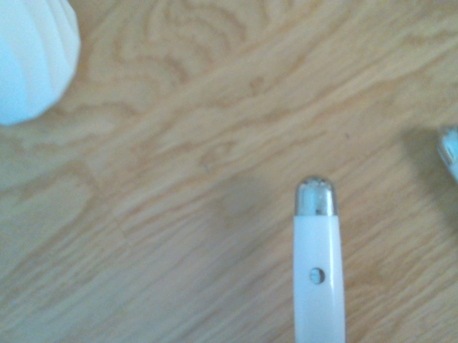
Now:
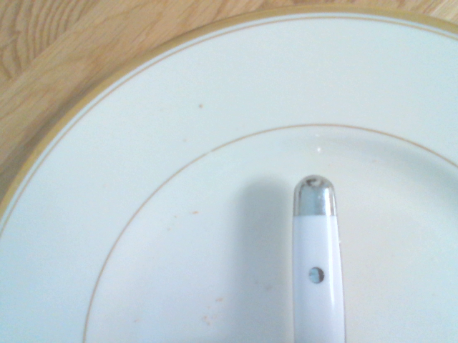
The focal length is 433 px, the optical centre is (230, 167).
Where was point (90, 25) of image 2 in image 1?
out of view
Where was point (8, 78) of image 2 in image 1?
out of view
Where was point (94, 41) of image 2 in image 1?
out of view
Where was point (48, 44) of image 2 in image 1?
out of view
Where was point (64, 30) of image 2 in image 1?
out of view
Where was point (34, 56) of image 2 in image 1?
out of view
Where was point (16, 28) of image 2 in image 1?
out of view
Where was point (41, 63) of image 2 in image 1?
out of view
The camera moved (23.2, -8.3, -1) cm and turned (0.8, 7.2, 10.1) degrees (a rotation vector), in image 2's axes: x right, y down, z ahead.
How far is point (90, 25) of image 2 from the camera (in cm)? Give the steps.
Match in image 1: out of view, so can't triangulate
Estimated depth ≈ 19.8 cm
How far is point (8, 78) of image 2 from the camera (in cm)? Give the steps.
Match in image 1: out of view, so can't triangulate
Estimated depth ≈ 19.8 cm
